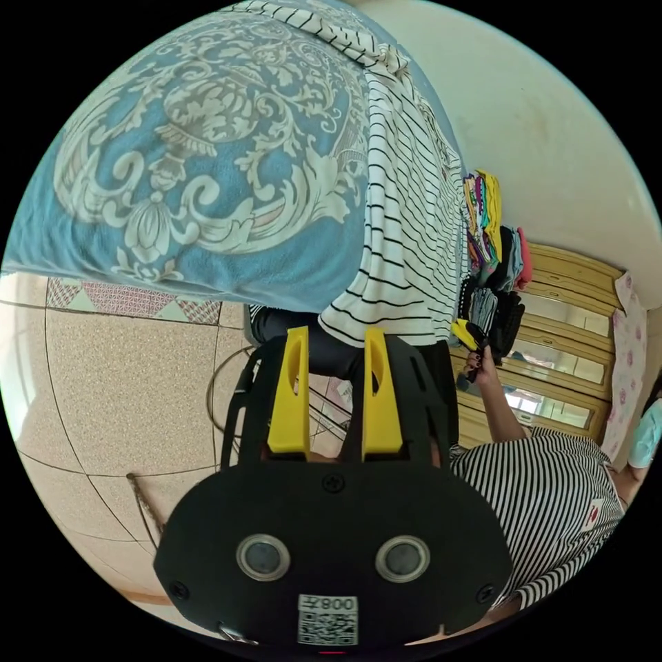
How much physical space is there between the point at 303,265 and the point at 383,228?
0.162 m

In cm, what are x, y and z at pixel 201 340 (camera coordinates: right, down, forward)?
(-71.3, 1.5, 90.6)

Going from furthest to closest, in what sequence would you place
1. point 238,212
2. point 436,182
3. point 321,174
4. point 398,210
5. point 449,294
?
point 449,294, point 436,182, point 398,210, point 321,174, point 238,212

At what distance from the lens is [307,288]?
277mm

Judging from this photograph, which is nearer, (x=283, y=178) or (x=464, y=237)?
(x=283, y=178)

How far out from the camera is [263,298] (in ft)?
1.076

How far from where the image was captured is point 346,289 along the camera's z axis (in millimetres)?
314

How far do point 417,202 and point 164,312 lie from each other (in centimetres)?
111.4

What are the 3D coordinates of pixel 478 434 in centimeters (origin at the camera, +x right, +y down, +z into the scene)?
(189.9, 126.2, 192.2)

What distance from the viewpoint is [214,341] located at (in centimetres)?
96.4

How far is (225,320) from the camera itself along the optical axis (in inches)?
38.56

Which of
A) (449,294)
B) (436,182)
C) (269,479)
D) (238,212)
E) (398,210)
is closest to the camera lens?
(269,479)

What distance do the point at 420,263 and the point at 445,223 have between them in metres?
0.409

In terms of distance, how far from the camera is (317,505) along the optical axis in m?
0.042

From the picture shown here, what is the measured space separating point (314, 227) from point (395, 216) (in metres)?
0.176

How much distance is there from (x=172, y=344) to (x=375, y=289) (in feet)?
3.344

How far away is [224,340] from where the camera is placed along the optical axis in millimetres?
1004

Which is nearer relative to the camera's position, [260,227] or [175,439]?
[260,227]

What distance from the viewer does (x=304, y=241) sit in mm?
211

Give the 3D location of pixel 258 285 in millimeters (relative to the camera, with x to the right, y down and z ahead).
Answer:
(-101, -71, 246)

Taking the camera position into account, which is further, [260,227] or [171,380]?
[171,380]

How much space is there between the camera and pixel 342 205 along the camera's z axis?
239mm

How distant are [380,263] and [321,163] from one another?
177mm
